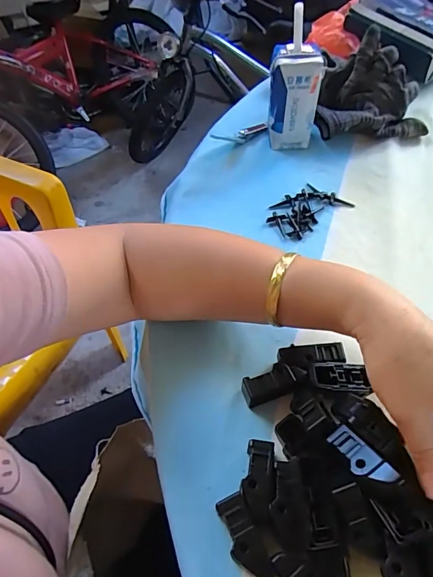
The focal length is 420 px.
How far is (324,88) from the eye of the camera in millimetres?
518

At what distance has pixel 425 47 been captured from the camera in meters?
0.521

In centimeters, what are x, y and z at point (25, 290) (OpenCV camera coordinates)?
(-11.6, 0.1, 25.4)

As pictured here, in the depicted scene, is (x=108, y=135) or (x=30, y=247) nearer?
(x=30, y=247)

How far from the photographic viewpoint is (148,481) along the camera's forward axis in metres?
0.493

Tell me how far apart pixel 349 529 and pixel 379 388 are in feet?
0.283

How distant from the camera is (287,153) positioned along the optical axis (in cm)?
50.4

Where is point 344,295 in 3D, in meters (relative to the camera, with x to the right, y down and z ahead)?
(0.078, 0.004, 0.252)

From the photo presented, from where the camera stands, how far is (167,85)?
1627 millimetres

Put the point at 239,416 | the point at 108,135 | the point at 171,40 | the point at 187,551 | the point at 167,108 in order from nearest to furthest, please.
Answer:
the point at 187,551
the point at 239,416
the point at 171,40
the point at 167,108
the point at 108,135

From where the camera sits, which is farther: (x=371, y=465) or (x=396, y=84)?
(x=396, y=84)

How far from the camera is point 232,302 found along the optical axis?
1.014 ft

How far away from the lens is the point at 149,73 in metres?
1.907

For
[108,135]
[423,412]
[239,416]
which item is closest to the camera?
[423,412]

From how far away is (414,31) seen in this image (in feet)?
1.749

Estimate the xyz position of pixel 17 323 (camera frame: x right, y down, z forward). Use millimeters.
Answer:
(-120, 21, 252)

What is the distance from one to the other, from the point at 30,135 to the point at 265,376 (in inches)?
64.08

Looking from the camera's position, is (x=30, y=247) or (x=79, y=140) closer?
(x=30, y=247)

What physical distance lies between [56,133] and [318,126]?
5.569 ft

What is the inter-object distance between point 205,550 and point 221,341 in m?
0.146

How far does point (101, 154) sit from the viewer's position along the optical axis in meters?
1.917

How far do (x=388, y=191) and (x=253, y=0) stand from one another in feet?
3.592

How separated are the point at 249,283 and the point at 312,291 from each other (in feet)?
0.171
